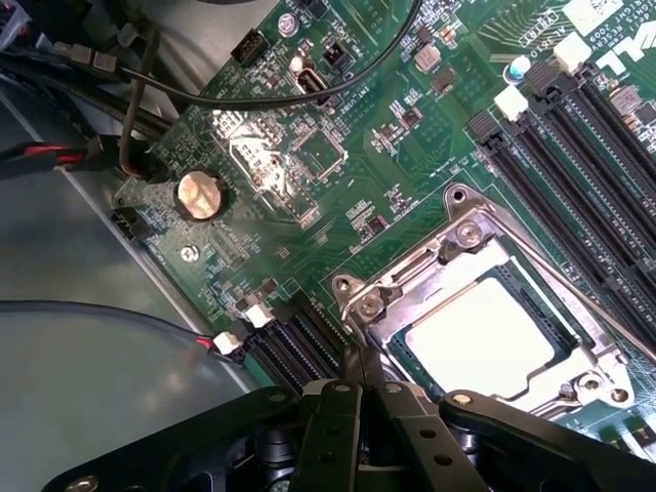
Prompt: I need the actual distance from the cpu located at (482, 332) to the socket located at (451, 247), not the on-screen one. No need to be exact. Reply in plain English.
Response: Approximately 0.03 m.

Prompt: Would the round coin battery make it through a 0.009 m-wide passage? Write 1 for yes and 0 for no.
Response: 0

